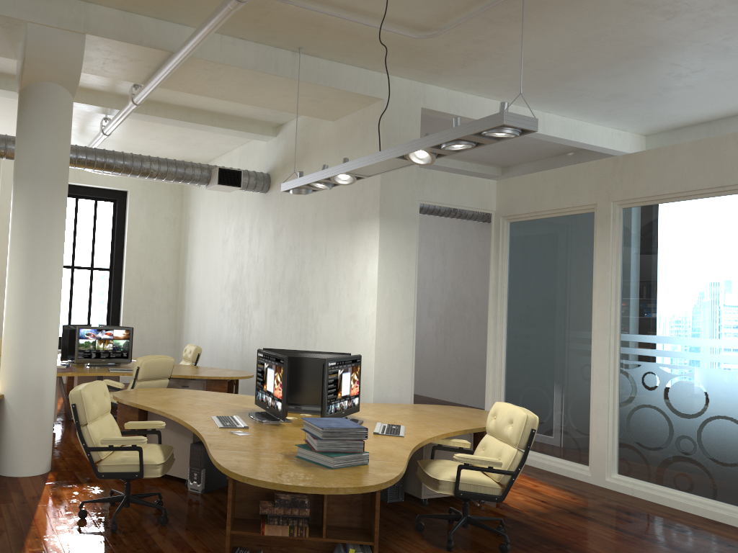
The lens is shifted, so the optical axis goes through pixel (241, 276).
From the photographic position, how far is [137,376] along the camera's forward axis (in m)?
7.60

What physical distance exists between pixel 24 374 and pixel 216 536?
2.46 metres

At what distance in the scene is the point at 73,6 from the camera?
592cm

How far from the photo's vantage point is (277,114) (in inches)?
359

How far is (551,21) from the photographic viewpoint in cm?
591

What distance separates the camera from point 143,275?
521 inches

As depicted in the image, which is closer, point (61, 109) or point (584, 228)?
point (61, 109)

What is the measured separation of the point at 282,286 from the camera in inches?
367

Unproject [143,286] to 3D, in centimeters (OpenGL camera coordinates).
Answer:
(-202, -20, -1324)

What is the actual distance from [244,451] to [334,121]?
213 inches

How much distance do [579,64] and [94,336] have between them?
6.76 metres

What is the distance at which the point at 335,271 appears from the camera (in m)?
8.07

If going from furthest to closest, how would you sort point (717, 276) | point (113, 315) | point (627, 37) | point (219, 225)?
point (113, 315)
point (219, 225)
point (627, 37)
point (717, 276)

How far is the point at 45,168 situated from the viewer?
19.8 feet

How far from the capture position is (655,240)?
6.29 meters

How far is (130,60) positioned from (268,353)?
3378 mm

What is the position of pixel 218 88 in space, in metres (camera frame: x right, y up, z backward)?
(-0.27, 2.15, -7.28)

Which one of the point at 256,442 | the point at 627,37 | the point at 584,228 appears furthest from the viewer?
the point at 584,228

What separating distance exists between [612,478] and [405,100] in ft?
15.2

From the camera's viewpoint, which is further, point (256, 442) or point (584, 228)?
point (584, 228)

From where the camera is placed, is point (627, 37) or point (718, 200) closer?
point (718, 200)

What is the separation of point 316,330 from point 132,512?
4.00m

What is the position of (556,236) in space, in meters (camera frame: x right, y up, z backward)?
(3.61, 0.46, -7.33)
